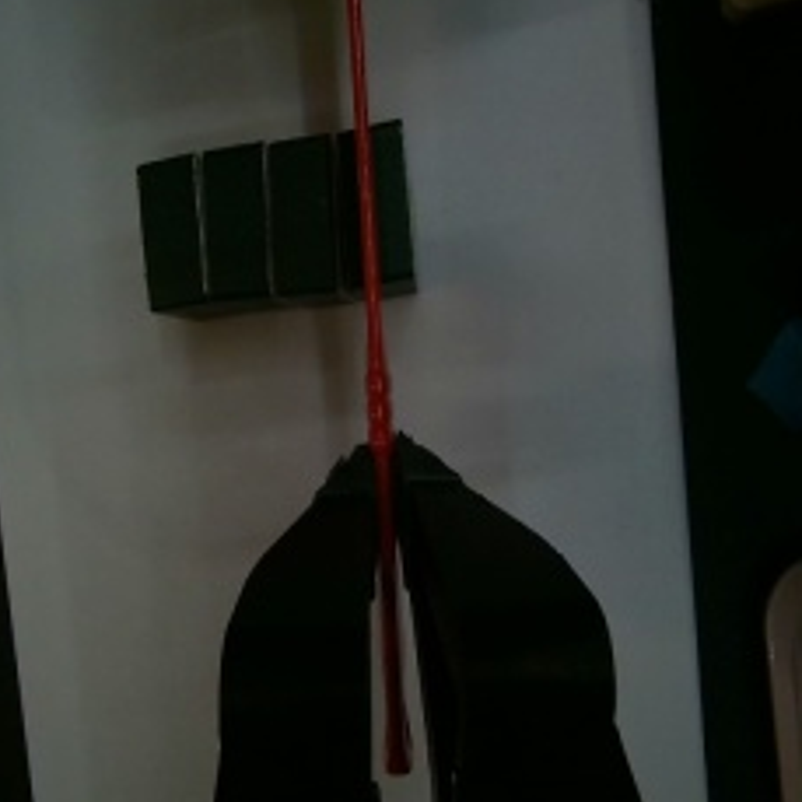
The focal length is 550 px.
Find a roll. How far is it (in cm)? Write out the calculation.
Location: (257, 222)
Endpoints: (197, 222), (264, 220)
Apparent size = sqrt((264 - 197)^2 + (222 - 220)^2) = 67 px
Actual size ≈ 2.2 cm
Distance = focal length * actual size / apparent size = 550 * 2.2 / 67 = 18.1 cm
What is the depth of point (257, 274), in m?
0.170
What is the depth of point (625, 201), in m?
0.190
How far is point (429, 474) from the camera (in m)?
0.114
